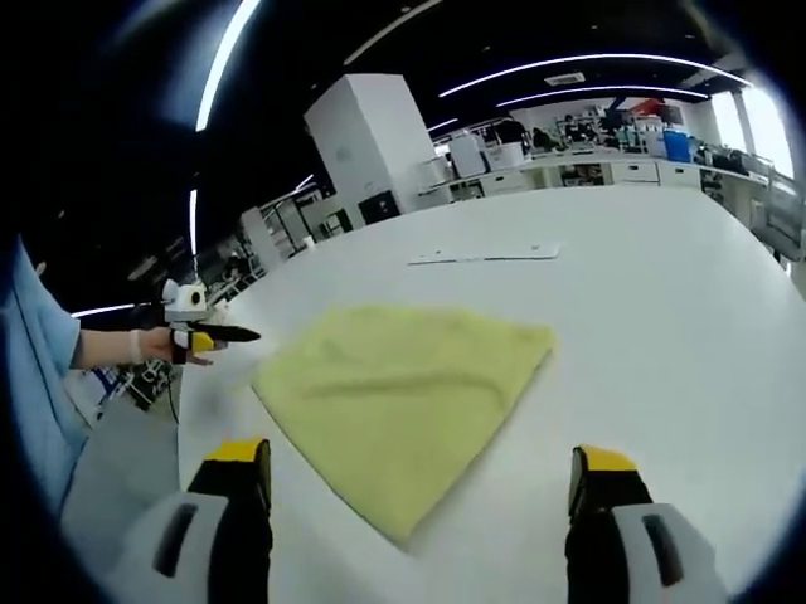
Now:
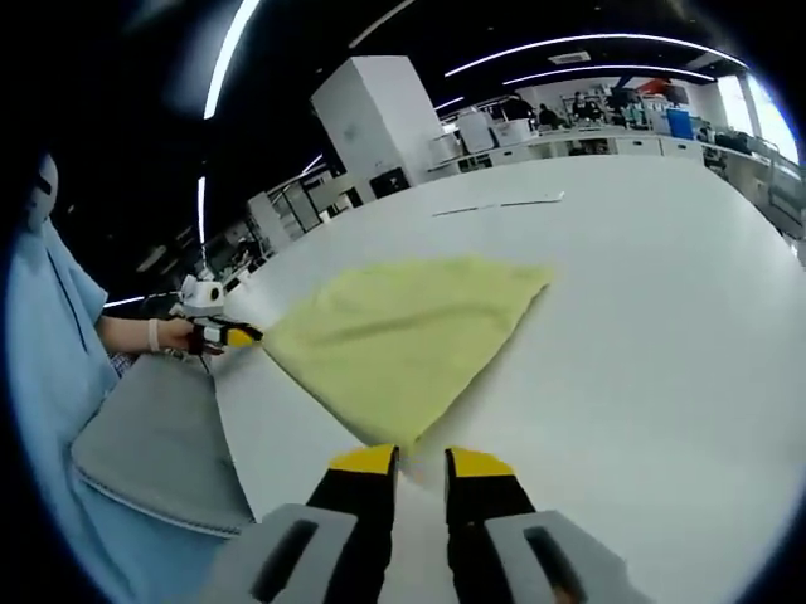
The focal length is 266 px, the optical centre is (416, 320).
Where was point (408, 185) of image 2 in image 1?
[398, 211]
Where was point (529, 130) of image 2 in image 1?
[522, 153]
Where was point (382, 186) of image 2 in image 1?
[371, 210]
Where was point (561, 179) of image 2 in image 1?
[557, 221]
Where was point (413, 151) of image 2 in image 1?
[404, 174]
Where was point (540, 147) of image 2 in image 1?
[533, 172]
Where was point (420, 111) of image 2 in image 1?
[412, 132]
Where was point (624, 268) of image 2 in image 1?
[631, 389]
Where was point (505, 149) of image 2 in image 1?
[497, 174]
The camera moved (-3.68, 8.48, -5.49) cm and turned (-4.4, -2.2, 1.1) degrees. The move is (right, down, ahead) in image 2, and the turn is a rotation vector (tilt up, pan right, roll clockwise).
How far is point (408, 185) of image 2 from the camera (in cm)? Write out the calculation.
Same point in image 1: (398, 211)
Lens distortion: too large to triangulate
Depth by eye: about 259.2 cm
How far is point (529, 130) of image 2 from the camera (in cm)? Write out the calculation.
Same point in image 1: (522, 153)
Lens distortion: too large to triangulate
Depth by eye: about 174.4 cm
